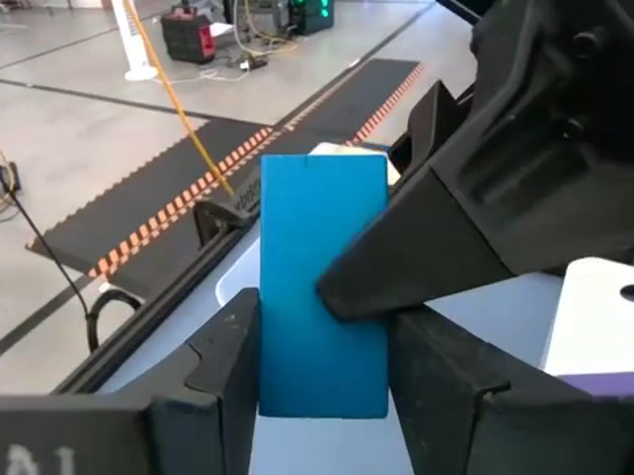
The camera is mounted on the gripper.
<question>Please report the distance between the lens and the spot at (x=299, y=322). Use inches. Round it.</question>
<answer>4 inches</answer>
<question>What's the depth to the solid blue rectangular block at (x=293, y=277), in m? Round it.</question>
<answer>0.10 meters</answer>
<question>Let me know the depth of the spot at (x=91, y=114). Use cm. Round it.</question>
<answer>291 centimeters</answer>
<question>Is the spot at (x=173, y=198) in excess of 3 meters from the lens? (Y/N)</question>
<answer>N</answer>
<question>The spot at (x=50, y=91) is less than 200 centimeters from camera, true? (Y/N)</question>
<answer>N</answer>
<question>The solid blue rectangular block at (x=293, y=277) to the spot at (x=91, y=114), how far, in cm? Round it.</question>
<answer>335 centimeters</answer>
